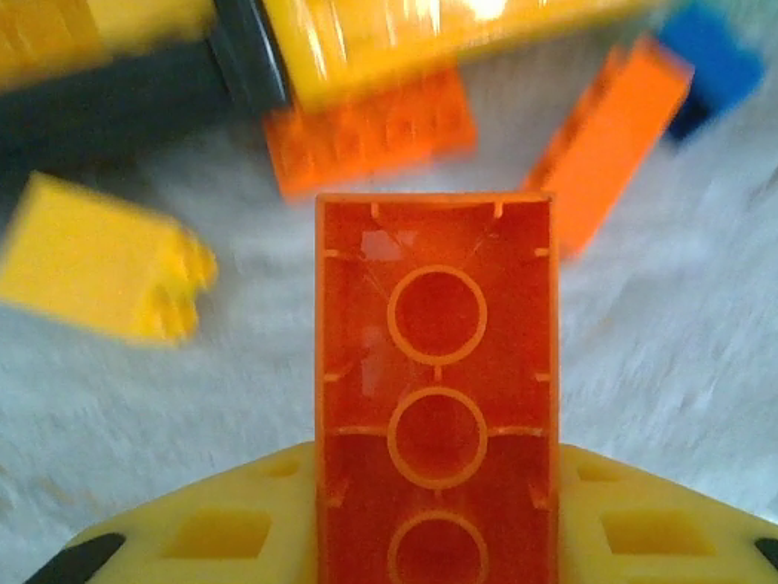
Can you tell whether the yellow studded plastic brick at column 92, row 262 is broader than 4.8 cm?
no

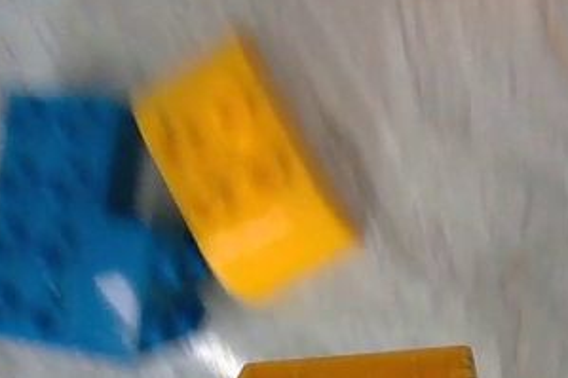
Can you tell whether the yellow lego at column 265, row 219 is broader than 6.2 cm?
no

